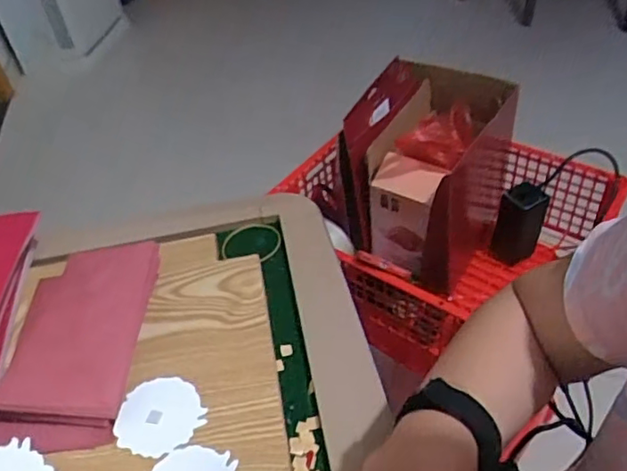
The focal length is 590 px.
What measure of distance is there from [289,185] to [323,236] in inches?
11.39

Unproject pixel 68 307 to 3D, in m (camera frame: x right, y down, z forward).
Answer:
(-0.217, 0.063, 0.520)

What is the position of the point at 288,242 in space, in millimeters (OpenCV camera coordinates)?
(-27, 7, 632)

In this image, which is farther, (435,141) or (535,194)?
(535,194)

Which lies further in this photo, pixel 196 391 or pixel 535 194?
pixel 535 194

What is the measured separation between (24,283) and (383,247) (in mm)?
482

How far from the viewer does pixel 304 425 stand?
466mm

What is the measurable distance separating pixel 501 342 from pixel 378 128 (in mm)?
452

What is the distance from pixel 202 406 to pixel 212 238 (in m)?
0.188

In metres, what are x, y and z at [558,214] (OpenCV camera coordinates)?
(0.362, -0.031, 0.871)

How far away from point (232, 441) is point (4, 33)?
208.2cm

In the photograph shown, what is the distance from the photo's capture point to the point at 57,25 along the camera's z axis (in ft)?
6.815

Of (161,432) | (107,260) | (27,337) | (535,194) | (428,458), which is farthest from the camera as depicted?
(535,194)

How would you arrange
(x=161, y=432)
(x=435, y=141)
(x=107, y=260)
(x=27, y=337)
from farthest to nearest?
1. (x=435, y=141)
2. (x=107, y=260)
3. (x=27, y=337)
4. (x=161, y=432)

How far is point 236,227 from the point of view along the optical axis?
0.631m

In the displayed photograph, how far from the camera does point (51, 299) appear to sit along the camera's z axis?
538 mm

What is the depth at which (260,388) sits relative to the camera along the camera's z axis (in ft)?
1.568

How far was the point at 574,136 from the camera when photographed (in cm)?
85.5

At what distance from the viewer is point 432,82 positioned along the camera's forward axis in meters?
0.852

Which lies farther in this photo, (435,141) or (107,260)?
(435,141)

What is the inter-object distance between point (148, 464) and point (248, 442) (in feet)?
0.248

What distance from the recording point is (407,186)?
0.784m

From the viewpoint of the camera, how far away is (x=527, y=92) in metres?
0.796
